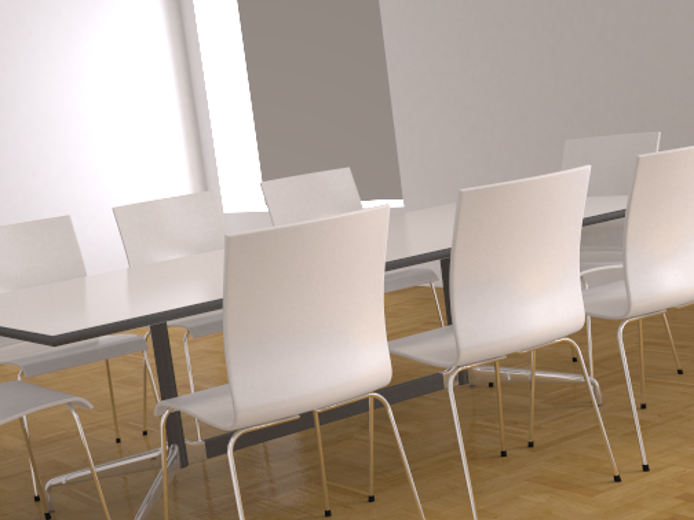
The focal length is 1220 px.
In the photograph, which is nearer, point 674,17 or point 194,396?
point 194,396

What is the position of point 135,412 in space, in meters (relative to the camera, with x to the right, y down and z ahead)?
(-0.93, 0.67, 5.32)

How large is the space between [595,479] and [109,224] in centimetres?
650

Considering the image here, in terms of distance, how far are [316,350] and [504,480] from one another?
1.04 meters

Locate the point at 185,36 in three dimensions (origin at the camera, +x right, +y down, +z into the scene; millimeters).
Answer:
(-1312, -1808, 9899)

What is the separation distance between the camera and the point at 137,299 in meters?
3.47

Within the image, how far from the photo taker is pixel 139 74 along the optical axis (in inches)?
381

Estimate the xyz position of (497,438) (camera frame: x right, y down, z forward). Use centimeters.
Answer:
(51, 61, 422)

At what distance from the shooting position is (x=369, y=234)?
9.88 ft

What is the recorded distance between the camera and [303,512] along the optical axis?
12.0 ft

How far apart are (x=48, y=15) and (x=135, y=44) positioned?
2.45ft

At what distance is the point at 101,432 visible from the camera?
5002 millimetres

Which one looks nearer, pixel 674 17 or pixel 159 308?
pixel 159 308

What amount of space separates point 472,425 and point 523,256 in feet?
3.99

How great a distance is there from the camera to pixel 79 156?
939cm

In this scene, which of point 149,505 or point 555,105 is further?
point 555,105

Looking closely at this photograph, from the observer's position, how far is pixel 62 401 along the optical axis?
3.36m

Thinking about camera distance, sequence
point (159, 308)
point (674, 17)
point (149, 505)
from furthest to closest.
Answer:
point (674, 17) → point (149, 505) → point (159, 308)

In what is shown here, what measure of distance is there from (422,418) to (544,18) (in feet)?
9.79

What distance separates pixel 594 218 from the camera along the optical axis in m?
4.07

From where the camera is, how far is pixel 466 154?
7457 millimetres

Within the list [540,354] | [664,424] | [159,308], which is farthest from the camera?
[540,354]

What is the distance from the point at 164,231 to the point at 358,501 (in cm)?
169
